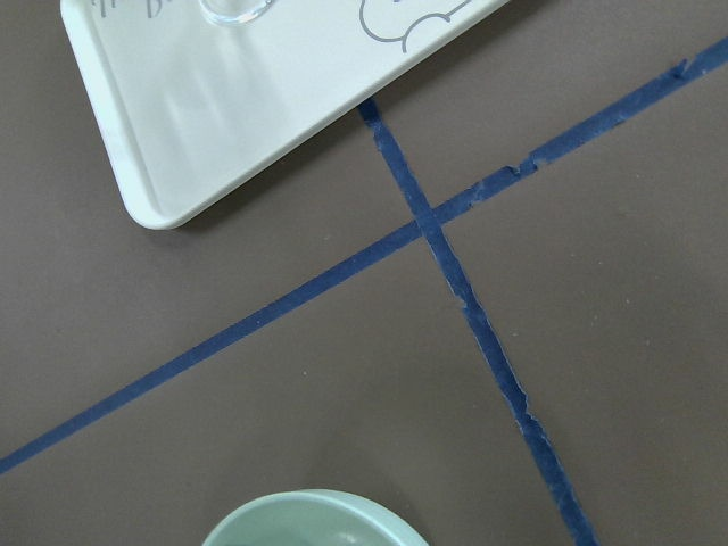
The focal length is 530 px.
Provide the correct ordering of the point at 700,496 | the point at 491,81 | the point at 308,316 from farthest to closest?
the point at 308,316, the point at 491,81, the point at 700,496

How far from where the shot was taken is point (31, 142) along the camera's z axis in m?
0.400

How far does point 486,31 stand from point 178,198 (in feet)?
0.678

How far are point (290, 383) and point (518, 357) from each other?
0.125m

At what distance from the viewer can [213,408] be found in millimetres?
313

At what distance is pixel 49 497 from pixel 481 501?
11.74 inches

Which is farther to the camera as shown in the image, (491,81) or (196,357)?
(196,357)

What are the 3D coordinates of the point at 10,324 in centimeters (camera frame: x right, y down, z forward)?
(-26.5, 4.0, 39.1)

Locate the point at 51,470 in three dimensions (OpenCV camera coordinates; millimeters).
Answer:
(-216, 137, 362)

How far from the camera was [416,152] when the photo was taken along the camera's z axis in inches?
10.89

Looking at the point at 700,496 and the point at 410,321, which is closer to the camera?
the point at 700,496

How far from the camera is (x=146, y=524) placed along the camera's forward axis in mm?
326

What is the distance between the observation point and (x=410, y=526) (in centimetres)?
26.0

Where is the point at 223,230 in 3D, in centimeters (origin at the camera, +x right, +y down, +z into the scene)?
(-8.7, -2.5, 32.1)

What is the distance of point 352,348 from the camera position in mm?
282

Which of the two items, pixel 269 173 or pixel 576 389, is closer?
pixel 576 389

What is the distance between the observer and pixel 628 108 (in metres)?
0.239

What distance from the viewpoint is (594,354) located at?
23.5 cm

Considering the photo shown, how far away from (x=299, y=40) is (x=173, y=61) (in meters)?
0.095

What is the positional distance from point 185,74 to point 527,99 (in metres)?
0.217

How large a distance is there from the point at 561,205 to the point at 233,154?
0.191 metres

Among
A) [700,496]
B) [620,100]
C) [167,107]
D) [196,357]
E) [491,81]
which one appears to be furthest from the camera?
[167,107]

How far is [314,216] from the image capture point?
0.297 metres
